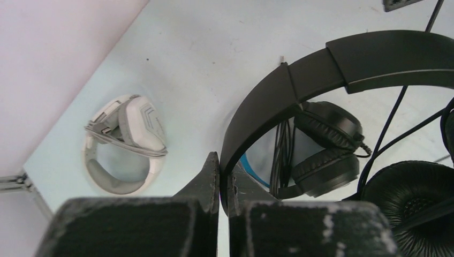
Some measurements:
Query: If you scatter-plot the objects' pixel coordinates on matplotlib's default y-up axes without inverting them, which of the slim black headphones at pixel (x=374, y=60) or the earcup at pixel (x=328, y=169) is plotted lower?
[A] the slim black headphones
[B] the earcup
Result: A
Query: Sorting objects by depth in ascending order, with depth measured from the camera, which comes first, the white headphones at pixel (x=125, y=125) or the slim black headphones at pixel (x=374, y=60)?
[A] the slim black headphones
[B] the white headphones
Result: A
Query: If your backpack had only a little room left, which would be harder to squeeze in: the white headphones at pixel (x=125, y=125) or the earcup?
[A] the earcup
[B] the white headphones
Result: B
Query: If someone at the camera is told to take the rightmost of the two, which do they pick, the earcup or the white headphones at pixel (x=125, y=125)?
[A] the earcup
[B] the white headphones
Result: A
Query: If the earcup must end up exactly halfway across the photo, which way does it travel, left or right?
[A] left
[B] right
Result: A
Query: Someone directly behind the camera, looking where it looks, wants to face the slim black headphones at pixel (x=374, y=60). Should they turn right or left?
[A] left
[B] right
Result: B
